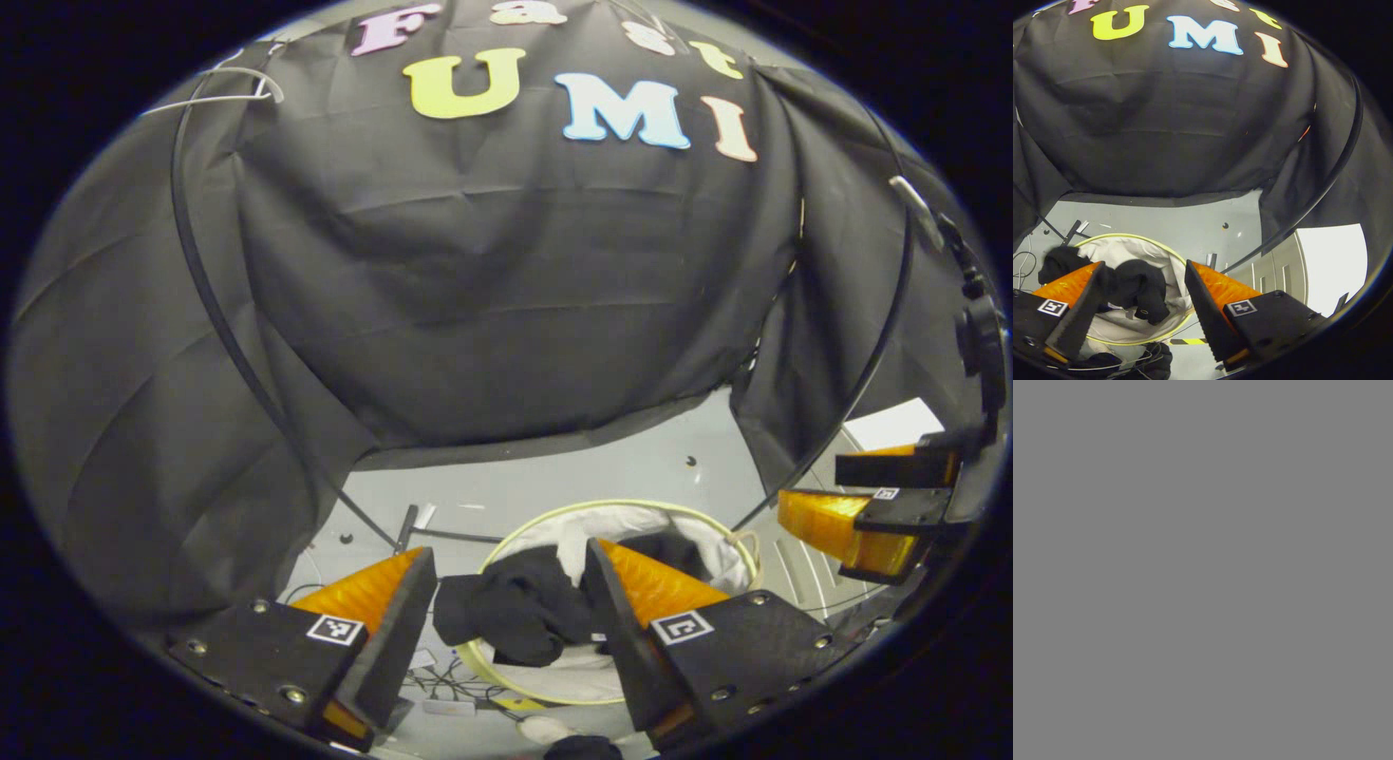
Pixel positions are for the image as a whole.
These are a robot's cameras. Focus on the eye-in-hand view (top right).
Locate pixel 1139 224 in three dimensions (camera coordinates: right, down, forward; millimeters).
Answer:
(-433, 277, 1092)

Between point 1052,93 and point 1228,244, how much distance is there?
1.47 m

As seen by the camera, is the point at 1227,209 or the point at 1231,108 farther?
the point at 1227,209

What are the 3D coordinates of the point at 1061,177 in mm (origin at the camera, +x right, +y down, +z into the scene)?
(-869, -103, 785)

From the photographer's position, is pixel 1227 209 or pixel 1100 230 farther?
pixel 1227 209

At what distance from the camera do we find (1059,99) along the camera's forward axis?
1.519 feet

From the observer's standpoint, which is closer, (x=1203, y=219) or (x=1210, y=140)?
(x=1210, y=140)

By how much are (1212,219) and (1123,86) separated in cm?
110.1

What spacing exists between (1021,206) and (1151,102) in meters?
1.15

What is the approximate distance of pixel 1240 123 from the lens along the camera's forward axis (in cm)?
81.9

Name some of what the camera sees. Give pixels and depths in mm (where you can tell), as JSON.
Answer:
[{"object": "clothes", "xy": [1135, 290]}, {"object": "round white laundry hamper", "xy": [1154, 248]}, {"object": "grey floor", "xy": [1178, 221], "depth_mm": 1170}]

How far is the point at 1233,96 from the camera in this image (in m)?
0.70

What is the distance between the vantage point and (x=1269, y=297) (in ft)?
0.24

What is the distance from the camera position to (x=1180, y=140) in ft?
2.72

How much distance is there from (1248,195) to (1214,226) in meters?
0.47

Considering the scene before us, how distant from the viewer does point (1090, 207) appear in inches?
41.80

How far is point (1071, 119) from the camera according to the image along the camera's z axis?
56.6 centimetres

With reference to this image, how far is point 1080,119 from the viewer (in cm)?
58.7
